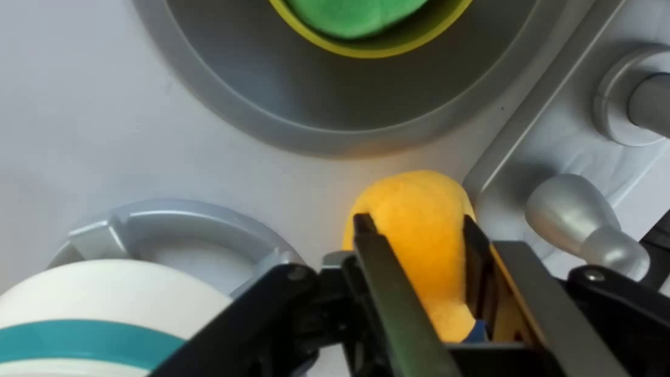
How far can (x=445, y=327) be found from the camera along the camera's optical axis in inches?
5.77

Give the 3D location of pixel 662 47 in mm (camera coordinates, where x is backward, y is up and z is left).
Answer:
(-157, 49, -115)

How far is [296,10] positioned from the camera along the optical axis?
0.143 meters

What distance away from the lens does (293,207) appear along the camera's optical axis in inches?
7.75

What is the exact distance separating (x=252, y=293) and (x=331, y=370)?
155 millimetres

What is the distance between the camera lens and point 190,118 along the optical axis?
0.176 m

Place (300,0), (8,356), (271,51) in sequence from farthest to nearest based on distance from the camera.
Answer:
1. (271,51)
2. (300,0)
3. (8,356)

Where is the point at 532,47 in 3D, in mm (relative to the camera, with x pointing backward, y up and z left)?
(-173, 55, -76)

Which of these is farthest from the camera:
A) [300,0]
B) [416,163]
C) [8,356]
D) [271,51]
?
[416,163]

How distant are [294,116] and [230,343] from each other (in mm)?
108

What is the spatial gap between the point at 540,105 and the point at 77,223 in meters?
0.196

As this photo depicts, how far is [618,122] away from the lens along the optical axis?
0.544 ft

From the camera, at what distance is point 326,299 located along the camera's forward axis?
0.117 meters

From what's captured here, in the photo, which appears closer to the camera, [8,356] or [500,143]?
[8,356]

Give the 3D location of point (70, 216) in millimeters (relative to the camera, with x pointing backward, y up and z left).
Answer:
(-191, -12, 113)

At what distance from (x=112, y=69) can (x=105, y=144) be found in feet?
0.100

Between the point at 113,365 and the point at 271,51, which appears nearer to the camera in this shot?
the point at 113,365

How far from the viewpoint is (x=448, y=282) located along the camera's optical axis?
146 millimetres

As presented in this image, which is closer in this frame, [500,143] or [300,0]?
[300,0]

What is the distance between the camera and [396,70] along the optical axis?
17.3 centimetres

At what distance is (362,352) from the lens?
0.106 m

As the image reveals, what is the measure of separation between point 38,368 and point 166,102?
0.330 ft

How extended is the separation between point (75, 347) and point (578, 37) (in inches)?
7.58
